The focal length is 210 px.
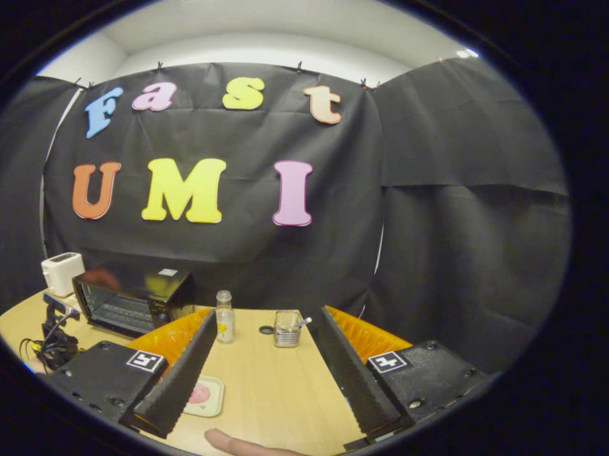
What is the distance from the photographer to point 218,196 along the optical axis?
2.430 ft

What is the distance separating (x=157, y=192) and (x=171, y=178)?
0.089m

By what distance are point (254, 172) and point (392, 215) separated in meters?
0.627

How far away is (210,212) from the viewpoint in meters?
0.736

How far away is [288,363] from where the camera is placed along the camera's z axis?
0.428 metres

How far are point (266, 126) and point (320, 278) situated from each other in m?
0.799

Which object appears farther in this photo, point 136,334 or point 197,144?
point 197,144

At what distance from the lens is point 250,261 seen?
2.593ft

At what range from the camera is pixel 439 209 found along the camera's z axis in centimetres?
62.4

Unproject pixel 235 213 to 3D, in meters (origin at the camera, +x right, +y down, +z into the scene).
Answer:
(-0.268, -0.068, 0.765)

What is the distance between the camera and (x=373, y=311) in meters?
0.857

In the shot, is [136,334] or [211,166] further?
[211,166]

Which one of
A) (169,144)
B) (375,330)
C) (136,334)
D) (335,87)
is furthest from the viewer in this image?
(335,87)

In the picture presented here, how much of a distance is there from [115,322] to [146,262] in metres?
0.372

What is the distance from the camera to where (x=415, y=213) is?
73.5 cm

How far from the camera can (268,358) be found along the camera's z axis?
44.2 centimetres

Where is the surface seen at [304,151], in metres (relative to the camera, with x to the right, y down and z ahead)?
(0.013, -0.373, 0.827)

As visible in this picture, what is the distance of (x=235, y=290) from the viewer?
0.777 m

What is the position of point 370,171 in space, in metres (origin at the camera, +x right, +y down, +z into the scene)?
(0.326, -0.303, 0.905)

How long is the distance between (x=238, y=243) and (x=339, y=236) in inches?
17.02

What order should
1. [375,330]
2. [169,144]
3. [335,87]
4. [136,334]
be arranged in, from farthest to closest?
1. [335,87]
2. [169,144]
3. [136,334]
4. [375,330]

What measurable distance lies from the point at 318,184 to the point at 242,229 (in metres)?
0.381
